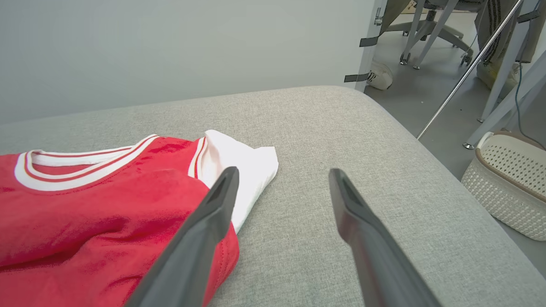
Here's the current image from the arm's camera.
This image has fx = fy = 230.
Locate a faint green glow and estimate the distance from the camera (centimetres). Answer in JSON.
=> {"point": null, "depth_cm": null}
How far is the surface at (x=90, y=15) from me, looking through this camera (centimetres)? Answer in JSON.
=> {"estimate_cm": 45.2}
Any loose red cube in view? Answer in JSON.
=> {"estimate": false}
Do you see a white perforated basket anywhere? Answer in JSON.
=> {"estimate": true}
